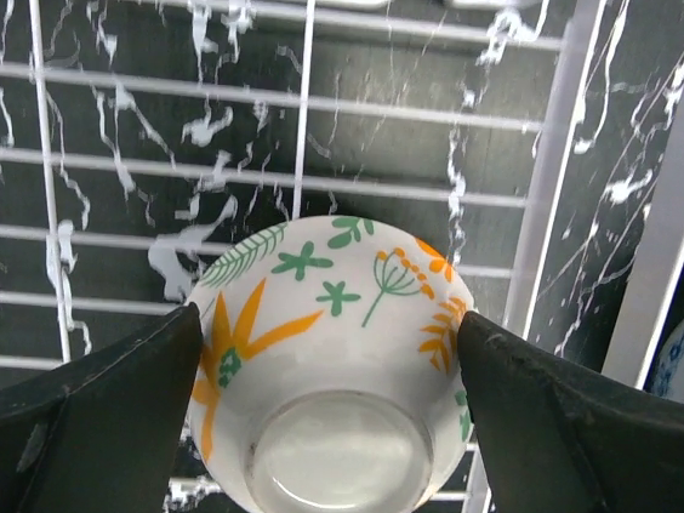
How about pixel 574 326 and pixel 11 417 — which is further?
pixel 574 326

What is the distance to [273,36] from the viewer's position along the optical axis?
0.622 feet

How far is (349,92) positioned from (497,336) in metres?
0.12

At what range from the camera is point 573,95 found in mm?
204

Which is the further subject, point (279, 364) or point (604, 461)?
point (279, 364)

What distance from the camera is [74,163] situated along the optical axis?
199 mm

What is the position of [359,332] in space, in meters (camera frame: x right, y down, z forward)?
(0.005, 0.020, 0.125)

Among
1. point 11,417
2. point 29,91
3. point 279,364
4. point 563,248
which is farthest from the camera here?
point 563,248

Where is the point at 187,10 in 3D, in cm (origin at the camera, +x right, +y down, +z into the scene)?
(-6.1, -9.7, 18.4)

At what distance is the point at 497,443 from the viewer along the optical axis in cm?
11.2

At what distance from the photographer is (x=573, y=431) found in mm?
77

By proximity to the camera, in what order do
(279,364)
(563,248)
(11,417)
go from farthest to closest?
(563,248) > (279,364) > (11,417)

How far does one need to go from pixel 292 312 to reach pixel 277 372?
0.02 m

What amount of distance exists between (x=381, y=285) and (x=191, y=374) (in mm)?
61

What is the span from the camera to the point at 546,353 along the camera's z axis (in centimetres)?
10.5

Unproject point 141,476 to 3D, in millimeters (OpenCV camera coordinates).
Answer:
(-44, 48, 103)

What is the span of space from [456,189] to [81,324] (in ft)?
0.61

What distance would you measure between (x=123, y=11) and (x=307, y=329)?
0.15 metres

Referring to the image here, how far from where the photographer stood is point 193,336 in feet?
0.46

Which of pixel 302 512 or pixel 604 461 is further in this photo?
pixel 302 512

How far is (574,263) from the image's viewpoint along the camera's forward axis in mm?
229

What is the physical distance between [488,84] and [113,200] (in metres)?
0.17

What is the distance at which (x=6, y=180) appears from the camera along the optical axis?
0.654 ft
